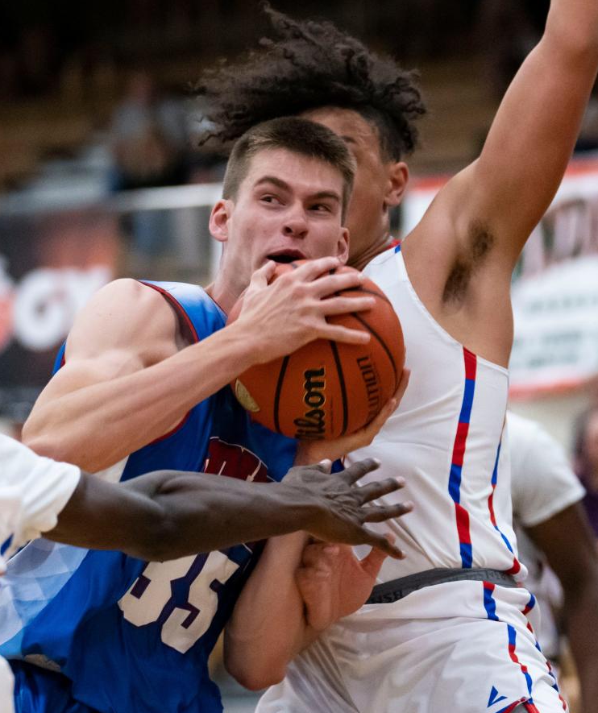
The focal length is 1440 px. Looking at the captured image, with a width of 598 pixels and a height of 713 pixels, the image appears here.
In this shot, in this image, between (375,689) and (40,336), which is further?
(40,336)

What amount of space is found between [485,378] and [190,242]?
8023 millimetres

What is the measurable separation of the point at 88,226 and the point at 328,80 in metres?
8.20

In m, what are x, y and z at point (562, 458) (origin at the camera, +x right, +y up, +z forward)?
(0.93, -0.36, 5.12)

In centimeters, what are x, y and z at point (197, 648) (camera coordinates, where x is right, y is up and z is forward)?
(-26, -73, 362)

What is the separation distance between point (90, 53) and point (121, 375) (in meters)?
14.9

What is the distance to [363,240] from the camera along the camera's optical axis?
13.1ft

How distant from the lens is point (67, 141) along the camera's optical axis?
1611cm

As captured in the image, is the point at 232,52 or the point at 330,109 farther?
the point at 232,52

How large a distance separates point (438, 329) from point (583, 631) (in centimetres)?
191

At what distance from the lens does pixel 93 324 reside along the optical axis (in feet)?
11.1

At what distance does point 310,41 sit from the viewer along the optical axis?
13.9 feet

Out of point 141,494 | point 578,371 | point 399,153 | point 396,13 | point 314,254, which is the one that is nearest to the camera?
point 141,494

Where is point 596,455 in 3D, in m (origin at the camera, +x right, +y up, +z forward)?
(1.99, -0.66, 9.70)

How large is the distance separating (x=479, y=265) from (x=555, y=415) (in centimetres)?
728

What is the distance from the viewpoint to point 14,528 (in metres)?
2.69

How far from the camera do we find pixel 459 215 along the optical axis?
366cm

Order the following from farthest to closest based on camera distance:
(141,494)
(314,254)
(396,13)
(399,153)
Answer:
1. (396,13)
2. (399,153)
3. (314,254)
4. (141,494)

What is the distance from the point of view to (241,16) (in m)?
16.7

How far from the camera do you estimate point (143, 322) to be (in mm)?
3429

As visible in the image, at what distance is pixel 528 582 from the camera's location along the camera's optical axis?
507 centimetres

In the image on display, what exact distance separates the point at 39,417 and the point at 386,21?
13185mm

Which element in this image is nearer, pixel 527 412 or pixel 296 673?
pixel 296 673
